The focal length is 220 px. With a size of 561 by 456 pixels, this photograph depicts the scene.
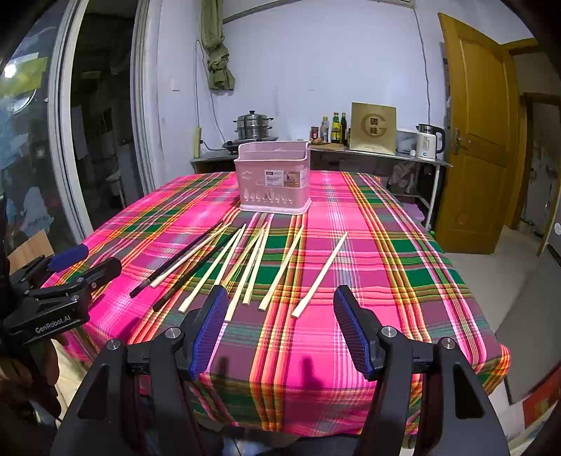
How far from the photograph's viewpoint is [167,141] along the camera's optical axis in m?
1.18

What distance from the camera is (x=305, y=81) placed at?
1403 mm

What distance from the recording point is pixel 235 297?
0.766 ft

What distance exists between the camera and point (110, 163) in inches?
88.29

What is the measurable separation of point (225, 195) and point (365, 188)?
15.18 inches

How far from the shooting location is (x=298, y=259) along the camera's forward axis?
0.30 meters

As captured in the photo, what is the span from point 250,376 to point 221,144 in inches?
75.35

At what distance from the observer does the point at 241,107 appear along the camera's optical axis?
1621 millimetres

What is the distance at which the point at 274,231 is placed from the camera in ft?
1.21

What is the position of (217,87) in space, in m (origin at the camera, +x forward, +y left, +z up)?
(1.481, 0.527, 1.268)

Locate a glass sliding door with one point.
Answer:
(46, 140)

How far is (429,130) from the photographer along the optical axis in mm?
991

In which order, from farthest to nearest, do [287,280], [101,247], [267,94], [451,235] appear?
1. [267,94]
2. [451,235]
3. [101,247]
4. [287,280]

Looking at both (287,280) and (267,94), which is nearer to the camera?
(287,280)

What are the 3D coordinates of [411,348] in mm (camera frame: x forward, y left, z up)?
(60, -48, -42)

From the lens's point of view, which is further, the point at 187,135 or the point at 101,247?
the point at 187,135

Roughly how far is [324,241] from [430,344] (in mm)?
270

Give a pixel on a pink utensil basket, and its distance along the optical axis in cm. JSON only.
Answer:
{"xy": [274, 182], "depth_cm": 41.0}

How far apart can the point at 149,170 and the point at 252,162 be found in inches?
45.94
